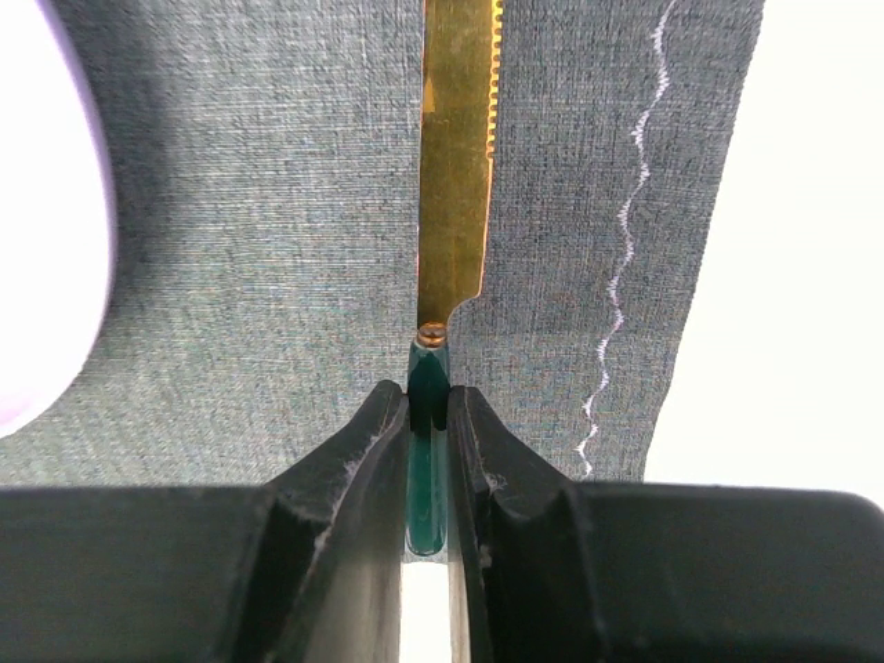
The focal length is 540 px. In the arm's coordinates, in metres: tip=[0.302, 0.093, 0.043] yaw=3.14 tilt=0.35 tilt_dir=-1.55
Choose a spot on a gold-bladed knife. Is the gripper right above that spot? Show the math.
Gold-bladed knife: pixel (456, 166)
Where the gripper would land: (429, 395)
Error right in the image ≈ 0.006 m
Error up in the image ≈ 0.062 m
Image right, in the arm's axes = (cos(yaw), sin(yaw)) = (cos(3.14), sin(3.14)) = (-1.000, 0.002)
Image up, in the arm's axes = (-sin(yaw), cos(yaw)) = (-0.002, -1.000)
Move = error right × image right + error up × image up = 0.006 × (-1.000, 0.002) + 0.062 × (-0.002, -1.000) = (-0.006, -0.062) m
Target = tip + move = (0.302, 0.093) + (-0.006, -0.062) = (0.296, 0.031) m
Length of the move = √((-0.006)² + (-0.062)²) = 0.062 m
Lined up (within 0.02 m)? 0.062 ≥ 0.02, so no
